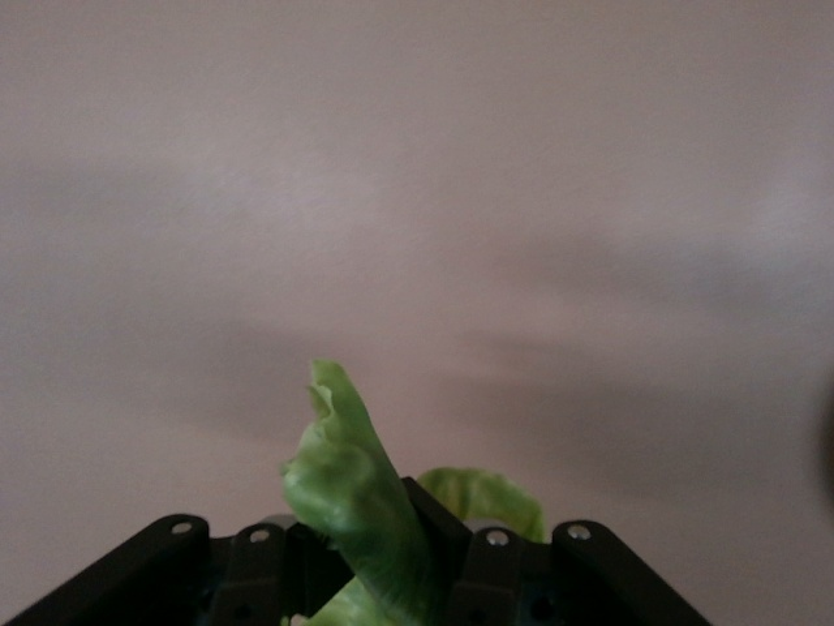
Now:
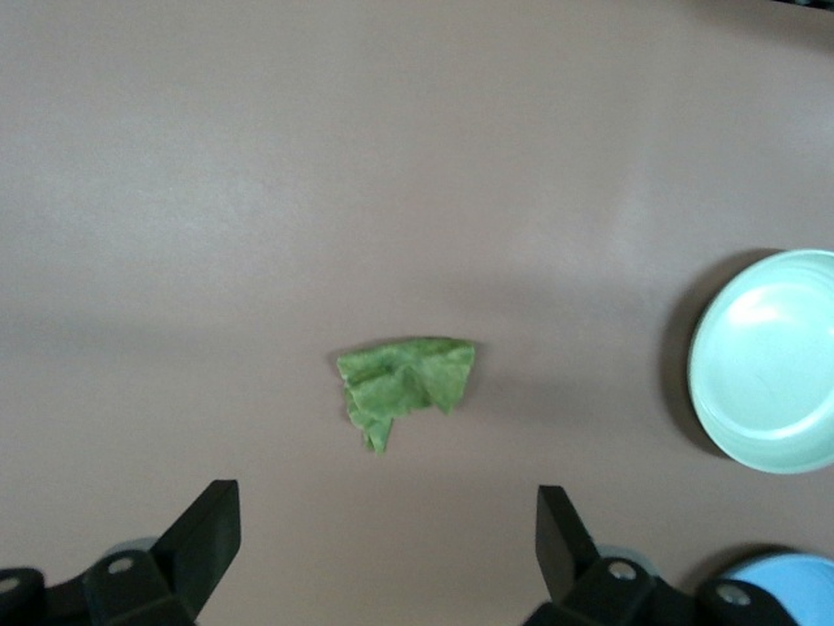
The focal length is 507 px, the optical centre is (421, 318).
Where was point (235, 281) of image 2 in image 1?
[195, 308]
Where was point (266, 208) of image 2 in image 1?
[231, 215]
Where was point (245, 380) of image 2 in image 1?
[210, 431]
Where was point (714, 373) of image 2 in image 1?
out of view
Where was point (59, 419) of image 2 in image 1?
[8, 465]
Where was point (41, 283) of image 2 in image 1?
out of view
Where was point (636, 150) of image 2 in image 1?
[759, 119]
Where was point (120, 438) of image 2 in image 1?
[73, 491]
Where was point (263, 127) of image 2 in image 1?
[226, 111]
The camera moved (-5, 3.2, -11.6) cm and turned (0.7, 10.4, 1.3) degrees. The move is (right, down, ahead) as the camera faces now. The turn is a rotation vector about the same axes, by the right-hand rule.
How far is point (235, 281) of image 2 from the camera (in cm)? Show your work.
Same point in image 1: (195, 308)
Lens distortion: small
Without the rotation = (195, 308) rotated by (-0.7, -10.4, -1.3) degrees = (73, 320)
Parallax in x = 73 − 235 = -162 px
Pixels from centre = 73 − 421 = -348 px
Depth = (focal length × move right − pixels from centre × move ahead) ÷ parallax = (507 × (-5) − (-348) × (-11.6)) ÷ (-162) = (-2535 − 4036.8) ÷ (-162) = -6571.8 ÷ (-162) = 40.6 cm
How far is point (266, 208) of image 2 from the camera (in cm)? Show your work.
Same point in image 1: (231, 215)
Lens distortion: small
Without the rotation = (231, 215) rotated by (-0.7, -10.4, -1.3) degrees = (115, 218)
Parallax in x = 115 − 266 = -151 px
Pixels from centre = 115 − 421 = -306 px
Depth = (focal length × move right − pixels from centre × move ahead) ÷ parallax = (507 × (-5) − (-306) × (-11.6)) ÷ (-151) = (-2535 − 3549.6) ÷ (-151) = -6084.6 ÷ (-151) = 40.3 cm
